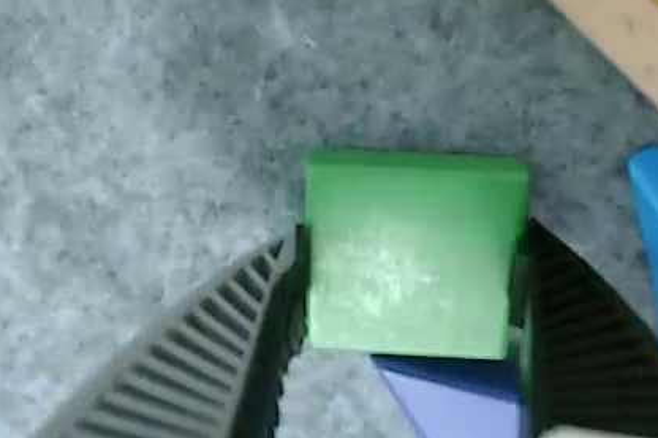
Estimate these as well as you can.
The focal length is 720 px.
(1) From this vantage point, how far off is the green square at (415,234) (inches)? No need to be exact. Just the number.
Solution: 4
